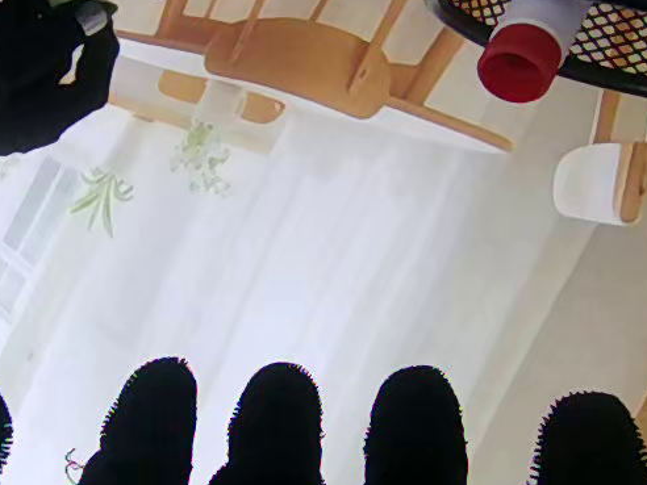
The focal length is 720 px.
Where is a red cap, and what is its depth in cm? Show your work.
Pixel: (518, 69)
Edges: (487, 46), (553, 79)
Size in the image = √((553 − 487)² + (79 − 46)²) = 74 px
True size ≈ 1.4 cm
Depth = focal length × true size / size in the image = 720 × 1.4 / 74 = 13.6 cm
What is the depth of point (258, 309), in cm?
51.5
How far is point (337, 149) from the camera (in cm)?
50.6
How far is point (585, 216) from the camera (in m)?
0.419
